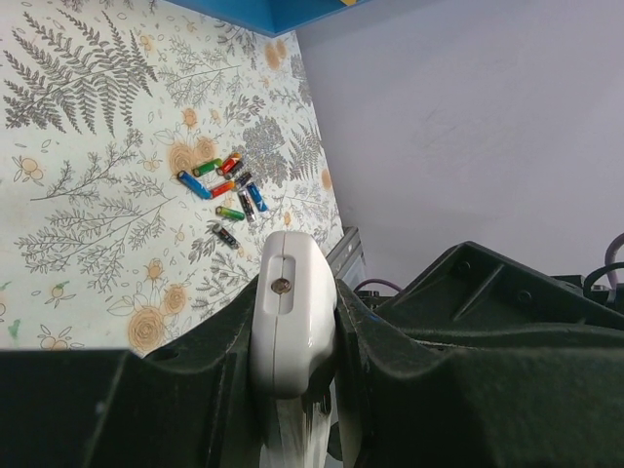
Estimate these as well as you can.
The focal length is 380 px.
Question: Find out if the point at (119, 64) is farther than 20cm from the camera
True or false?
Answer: True

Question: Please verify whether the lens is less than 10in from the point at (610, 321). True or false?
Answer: True

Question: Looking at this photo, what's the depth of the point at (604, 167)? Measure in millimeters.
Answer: 603mm

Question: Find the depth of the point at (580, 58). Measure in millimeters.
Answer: 561mm

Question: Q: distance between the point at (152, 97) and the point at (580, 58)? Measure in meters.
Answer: 0.605m

